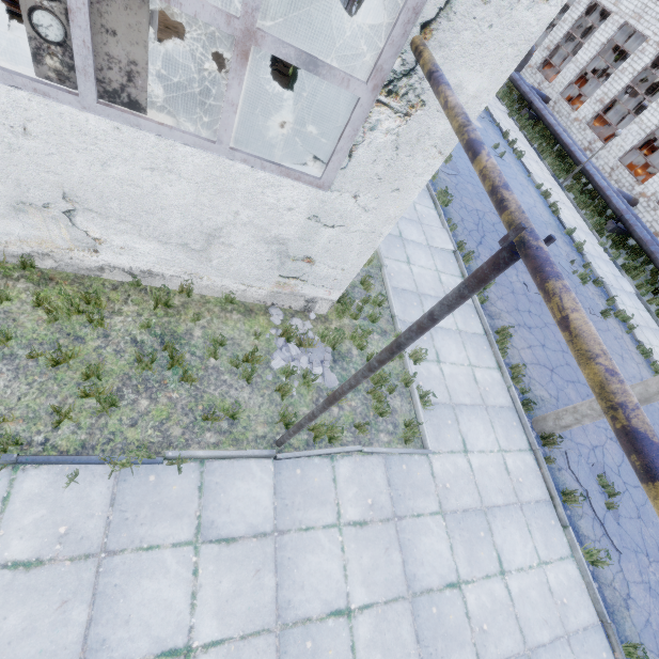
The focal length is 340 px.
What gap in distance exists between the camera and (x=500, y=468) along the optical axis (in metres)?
7.00

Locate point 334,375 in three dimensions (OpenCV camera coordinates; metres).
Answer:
(0.10, 0.86, 6.40)

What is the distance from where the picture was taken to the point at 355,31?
23.9 feet

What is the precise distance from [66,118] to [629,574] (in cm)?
1196

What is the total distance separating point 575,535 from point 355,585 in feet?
17.0

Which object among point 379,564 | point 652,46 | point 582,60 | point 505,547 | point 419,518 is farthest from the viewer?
point 582,60

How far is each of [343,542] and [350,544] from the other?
126 millimetres

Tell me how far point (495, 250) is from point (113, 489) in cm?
1258

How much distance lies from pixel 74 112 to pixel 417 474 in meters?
6.83

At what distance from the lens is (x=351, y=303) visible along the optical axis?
7.26 m

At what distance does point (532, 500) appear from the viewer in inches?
273

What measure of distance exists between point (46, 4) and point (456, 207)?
1213cm

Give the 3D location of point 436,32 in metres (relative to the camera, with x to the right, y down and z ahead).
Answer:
(1.00, -2.78, 3.20)

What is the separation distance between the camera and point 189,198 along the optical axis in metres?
4.41

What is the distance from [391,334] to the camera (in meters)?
7.64

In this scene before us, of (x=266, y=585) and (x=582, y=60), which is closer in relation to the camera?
(x=266, y=585)

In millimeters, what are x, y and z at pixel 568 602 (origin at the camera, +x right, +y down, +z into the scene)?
(4268, 4874, 6066)

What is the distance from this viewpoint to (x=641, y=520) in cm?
804

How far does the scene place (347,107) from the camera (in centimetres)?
699

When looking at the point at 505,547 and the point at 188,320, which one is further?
the point at 505,547

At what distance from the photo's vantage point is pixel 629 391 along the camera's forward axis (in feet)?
4.61

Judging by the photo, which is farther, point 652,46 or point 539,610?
point 652,46

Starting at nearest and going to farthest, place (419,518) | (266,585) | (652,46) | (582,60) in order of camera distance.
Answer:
(266,585) → (419,518) → (652,46) → (582,60)
